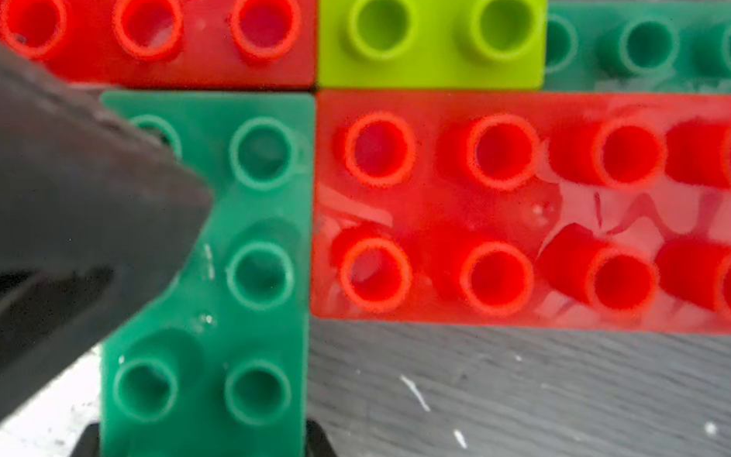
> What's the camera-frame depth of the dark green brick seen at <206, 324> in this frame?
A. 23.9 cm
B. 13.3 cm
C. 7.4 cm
C
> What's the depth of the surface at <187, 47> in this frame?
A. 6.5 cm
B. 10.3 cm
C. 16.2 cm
A
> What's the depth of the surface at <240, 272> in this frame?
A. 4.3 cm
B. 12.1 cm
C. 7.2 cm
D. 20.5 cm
C
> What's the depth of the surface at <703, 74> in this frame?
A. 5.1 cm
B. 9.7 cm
B
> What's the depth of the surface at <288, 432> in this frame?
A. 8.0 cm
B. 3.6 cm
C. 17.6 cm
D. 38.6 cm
A
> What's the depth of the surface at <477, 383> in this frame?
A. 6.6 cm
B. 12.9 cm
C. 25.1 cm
B
